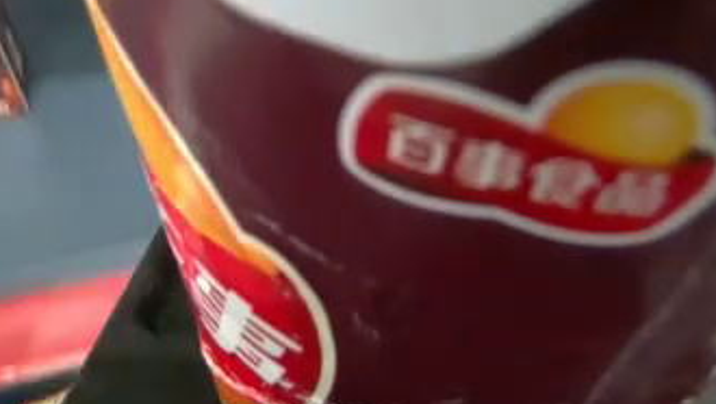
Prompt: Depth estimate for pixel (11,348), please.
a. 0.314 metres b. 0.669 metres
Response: a

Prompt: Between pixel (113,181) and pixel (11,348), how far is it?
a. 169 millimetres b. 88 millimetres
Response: b

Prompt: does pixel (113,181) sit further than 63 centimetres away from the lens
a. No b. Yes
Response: a

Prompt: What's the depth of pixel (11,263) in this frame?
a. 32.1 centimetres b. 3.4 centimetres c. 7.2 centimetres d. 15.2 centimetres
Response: a

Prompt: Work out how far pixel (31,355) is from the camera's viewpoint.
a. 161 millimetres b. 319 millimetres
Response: b

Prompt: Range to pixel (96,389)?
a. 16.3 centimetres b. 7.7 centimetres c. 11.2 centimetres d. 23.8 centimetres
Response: b

